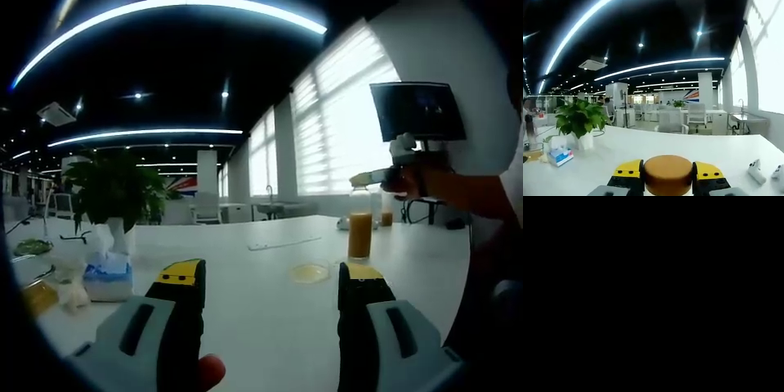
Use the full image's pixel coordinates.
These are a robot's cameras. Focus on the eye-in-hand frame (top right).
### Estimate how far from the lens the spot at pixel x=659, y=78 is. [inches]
193.0 inches.

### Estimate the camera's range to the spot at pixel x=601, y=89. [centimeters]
554.0 centimeters.

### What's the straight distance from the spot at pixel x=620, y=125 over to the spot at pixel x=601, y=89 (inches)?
99.1 inches.

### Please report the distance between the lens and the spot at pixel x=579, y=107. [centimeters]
52.9 centimeters.

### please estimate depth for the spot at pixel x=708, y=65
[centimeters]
414.9 centimeters.

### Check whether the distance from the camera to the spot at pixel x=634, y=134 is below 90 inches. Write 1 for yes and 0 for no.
1

